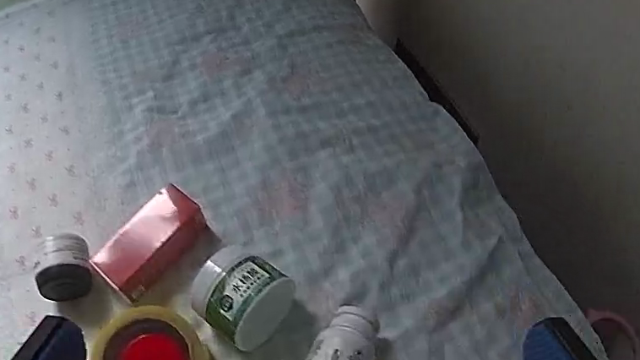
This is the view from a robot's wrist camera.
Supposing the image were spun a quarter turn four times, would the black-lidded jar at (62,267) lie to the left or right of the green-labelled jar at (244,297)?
Left.

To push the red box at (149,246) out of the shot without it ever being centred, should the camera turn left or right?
Right.

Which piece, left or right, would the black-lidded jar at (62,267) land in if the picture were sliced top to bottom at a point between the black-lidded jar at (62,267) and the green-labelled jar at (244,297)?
Left.

